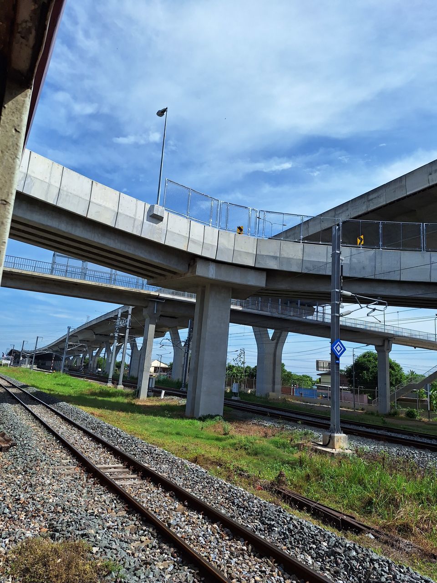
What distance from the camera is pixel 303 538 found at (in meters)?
5.86

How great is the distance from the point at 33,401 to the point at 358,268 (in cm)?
1918

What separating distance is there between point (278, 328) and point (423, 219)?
19.0m

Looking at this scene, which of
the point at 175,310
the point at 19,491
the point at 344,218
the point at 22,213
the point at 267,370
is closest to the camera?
the point at 19,491

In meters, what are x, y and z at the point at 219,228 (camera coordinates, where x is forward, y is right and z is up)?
(19.53, 0.03, 3.16)

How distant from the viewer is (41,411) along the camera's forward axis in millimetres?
18234

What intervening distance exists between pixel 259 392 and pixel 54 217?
1445 inches

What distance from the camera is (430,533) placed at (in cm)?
647

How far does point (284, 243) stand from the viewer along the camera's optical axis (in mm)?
19891

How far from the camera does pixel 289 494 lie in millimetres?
8062

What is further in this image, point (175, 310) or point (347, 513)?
point (175, 310)

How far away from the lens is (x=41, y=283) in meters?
32.9

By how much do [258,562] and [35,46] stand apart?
601 centimetres

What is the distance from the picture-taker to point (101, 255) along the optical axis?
734 inches

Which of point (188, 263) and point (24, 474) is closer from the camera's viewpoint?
point (24, 474)

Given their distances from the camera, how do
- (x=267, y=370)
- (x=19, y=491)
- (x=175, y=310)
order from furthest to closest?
(x=267, y=370), (x=175, y=310), (x=19, y=491)

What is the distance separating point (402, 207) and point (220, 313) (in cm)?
1793

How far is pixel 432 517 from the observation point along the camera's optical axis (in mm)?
6941

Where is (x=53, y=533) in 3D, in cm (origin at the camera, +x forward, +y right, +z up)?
(545, -232, -341)

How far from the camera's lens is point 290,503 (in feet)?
25.6

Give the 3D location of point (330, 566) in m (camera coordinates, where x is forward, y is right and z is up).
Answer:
(5.13, 1.48, -3.65)

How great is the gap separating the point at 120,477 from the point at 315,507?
4172mm

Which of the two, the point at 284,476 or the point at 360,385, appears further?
the point at 360,385
